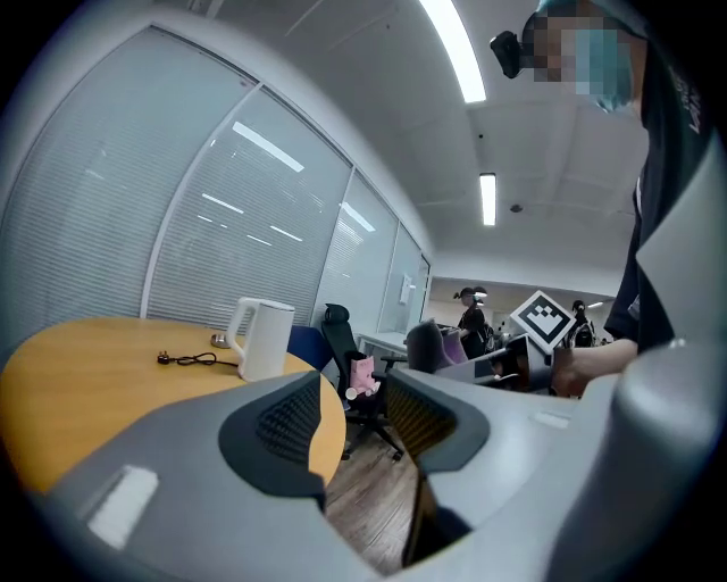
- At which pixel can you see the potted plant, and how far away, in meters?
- No potted plant in view
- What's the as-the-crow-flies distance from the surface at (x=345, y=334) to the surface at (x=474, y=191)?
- 3.53 m
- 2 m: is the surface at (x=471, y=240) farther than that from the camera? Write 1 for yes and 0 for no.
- 1
